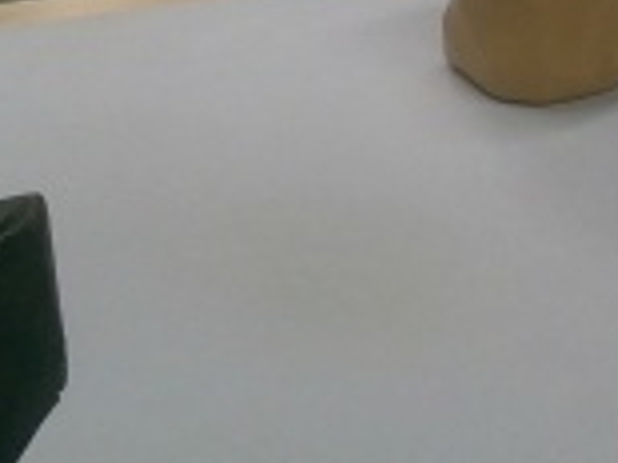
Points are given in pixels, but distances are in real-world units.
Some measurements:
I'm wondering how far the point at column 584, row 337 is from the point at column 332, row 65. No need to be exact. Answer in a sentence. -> Measured point to point, the point at column 332, row 65 and the point at column 584, row 337 are 19 cm apart.
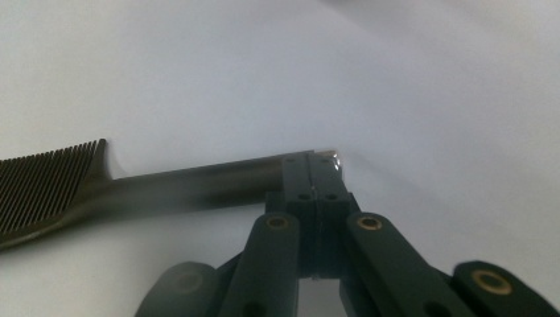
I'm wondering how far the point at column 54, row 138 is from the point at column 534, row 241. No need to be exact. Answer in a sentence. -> Measured point to point, the point at column 534, row 241 and the point at column 54, row 138 are 22 cm apart.
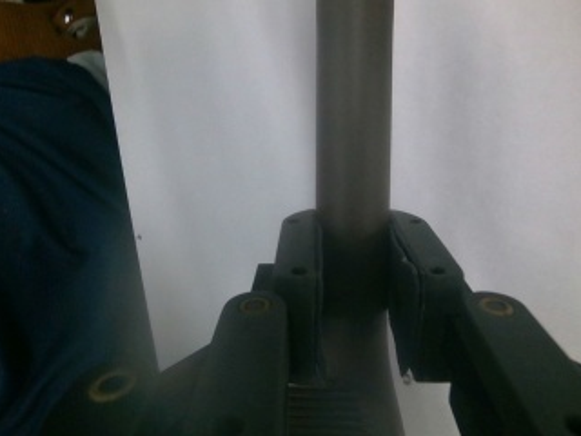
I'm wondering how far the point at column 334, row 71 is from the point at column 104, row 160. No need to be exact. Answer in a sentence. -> Measured point to point, the point at column 104, row 160 and the point at column 334, row 71 are 22 cm apart.
